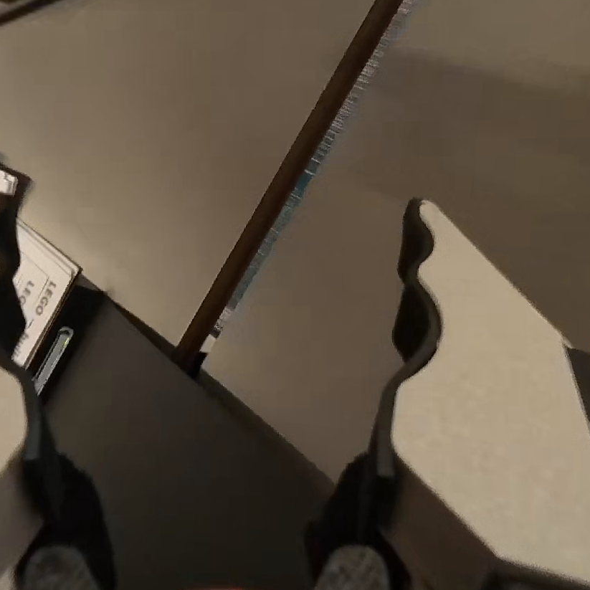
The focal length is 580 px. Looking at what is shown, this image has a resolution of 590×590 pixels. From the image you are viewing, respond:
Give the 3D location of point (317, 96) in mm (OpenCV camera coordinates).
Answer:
(10, -117, 330)

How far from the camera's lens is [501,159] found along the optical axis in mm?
297

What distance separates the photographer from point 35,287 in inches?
15.39

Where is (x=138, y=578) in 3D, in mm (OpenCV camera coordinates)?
(-98, 168, 350)

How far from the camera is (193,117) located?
35.7 cm

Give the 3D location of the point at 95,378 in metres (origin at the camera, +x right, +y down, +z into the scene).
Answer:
(-0.132, 0.052, 0.366)

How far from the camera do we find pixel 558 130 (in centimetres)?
28.9

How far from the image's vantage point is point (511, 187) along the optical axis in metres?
0.295

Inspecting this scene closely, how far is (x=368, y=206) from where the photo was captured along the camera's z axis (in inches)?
12.53

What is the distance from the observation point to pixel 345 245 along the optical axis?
12.65 inches

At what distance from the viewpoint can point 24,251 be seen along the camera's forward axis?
0.396 m

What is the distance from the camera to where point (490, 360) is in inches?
3.57
